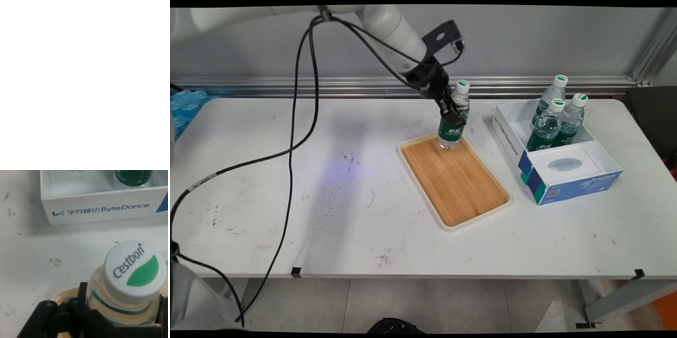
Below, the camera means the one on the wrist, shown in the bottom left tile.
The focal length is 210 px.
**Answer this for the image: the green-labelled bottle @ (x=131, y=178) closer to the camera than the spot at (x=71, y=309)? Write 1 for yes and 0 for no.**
0

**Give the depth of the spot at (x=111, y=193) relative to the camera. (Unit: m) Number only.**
0.294

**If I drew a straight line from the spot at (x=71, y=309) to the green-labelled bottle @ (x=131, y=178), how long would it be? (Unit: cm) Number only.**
26.4

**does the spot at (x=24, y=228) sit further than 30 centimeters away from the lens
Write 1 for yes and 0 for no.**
1

